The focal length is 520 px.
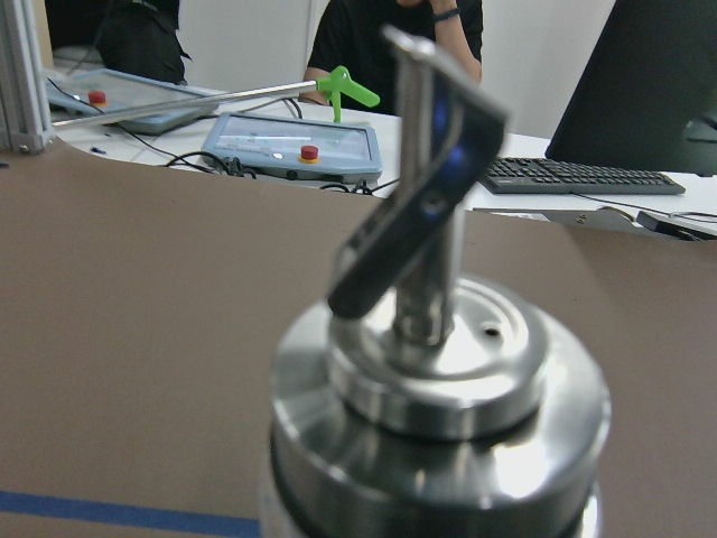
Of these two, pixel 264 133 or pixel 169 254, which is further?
pixel 264 133

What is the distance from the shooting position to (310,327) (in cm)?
16.9

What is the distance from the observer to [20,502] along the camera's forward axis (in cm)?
24.6

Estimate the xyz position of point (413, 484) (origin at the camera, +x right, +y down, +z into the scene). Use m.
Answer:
(0.013, 0.052, 0.124)

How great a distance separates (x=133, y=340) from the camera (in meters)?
0.348

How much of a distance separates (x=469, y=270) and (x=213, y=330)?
0.242 meters

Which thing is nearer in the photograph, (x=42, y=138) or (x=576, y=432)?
(x=576, y=432)

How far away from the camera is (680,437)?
1.131 ft

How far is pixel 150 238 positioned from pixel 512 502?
0.407 metres

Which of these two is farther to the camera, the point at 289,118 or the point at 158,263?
the point at 289,118

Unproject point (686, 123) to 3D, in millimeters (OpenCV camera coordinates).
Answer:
(427, -188, 676)

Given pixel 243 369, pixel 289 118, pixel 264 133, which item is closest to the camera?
pixel 243 369

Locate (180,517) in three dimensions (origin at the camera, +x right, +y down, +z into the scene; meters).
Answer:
(-0.087, 0.122, 0.252)

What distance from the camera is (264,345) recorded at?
1.189 ft

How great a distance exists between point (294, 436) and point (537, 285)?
39.2 centimetres

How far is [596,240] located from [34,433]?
546mm

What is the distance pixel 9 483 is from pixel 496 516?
24.8 centimetres

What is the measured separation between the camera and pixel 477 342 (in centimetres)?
14.5

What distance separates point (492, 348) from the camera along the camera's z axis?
0.143 meters

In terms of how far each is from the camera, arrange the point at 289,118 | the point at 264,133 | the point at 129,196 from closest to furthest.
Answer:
1. the point at 129,196
2. the point at 264,133
3. the point at 289,118

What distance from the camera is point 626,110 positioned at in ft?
2.112

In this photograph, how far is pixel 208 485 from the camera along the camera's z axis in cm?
26.8

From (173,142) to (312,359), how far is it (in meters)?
0.840
